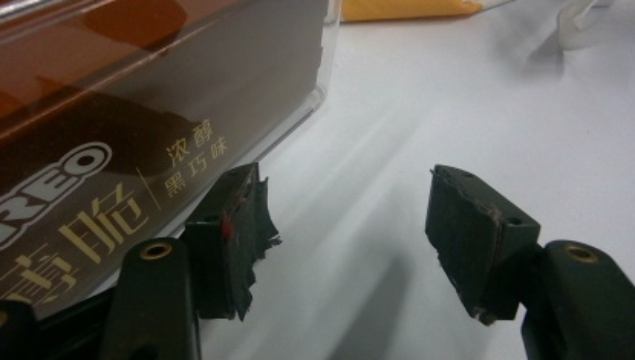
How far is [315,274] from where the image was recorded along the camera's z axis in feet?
0.36

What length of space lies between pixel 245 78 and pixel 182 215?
0.05m

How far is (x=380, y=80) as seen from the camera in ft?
0.55

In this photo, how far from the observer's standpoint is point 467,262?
7.7 cm

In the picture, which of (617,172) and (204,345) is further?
(617,172)

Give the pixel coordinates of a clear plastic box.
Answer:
[144,94]

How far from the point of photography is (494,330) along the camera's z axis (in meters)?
0.11

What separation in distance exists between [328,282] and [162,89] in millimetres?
75

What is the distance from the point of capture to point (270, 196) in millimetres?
125

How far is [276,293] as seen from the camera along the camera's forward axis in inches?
4.16

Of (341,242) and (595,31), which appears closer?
(341,242)

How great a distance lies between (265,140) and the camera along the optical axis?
0.433 ft

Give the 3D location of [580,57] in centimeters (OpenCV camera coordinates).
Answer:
(15.8, -7.4, 19.9)

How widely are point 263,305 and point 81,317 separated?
0.173ft

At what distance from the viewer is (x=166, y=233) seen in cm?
10.7

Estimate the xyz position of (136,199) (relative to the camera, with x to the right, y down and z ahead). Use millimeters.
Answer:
(-48, 5, 88)

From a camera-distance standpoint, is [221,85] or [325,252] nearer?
[221,85]
